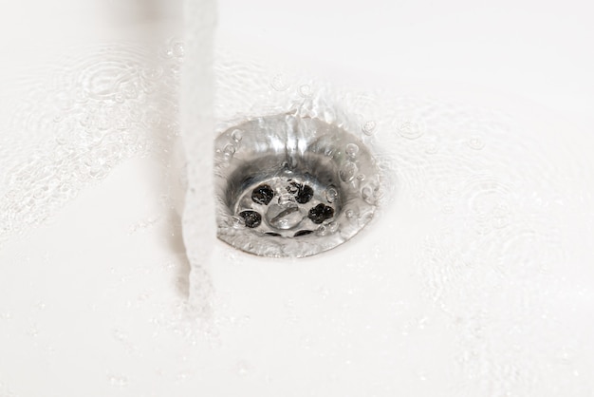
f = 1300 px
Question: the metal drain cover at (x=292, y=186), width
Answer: About 0.059 meters.

